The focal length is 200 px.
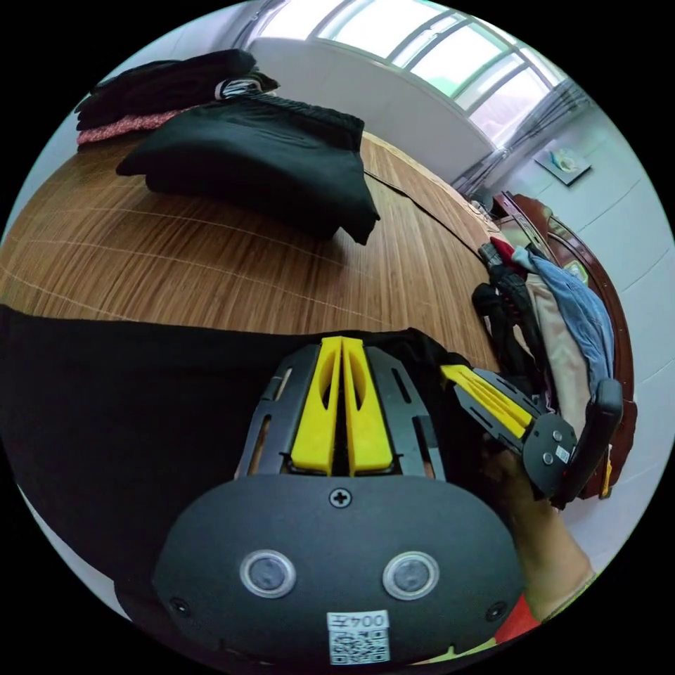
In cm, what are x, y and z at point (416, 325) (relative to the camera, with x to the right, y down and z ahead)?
(14.6, -3.5, 35.6)

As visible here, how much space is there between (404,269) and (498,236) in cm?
198.8

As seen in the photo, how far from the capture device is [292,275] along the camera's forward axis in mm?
275

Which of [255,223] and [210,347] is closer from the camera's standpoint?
[210,347]

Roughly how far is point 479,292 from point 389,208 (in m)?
0.393

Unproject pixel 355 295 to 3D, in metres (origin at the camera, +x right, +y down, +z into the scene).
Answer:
(0.027, -0.078, 0.316)

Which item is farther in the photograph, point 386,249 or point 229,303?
point 386,249

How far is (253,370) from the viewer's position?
18.9 centimetres

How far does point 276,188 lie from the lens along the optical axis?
219mm

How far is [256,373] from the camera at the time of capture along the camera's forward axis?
7.45 inches

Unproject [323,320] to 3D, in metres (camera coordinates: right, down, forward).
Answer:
(-0.021, -0.033, 0.273)

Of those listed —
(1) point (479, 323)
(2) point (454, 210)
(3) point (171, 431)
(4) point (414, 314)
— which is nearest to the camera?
(3) point (171, 431)

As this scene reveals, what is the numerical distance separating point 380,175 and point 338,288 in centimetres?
66.9

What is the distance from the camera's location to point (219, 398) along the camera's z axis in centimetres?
16.5

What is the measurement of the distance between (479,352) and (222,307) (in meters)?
0.568

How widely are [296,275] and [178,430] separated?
9.66 inches

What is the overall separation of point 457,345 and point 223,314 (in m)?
0.449

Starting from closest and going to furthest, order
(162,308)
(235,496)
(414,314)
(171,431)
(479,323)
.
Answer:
(235,496)
(171,431)
(162,308)
(414,314)
(479,323)

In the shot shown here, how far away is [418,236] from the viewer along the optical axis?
1.683ft

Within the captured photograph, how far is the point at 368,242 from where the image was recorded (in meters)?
0.386

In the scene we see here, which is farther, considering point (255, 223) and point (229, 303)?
point (255, 223)

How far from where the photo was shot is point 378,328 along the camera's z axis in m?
0.312

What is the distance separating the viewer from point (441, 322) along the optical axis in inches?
15.82
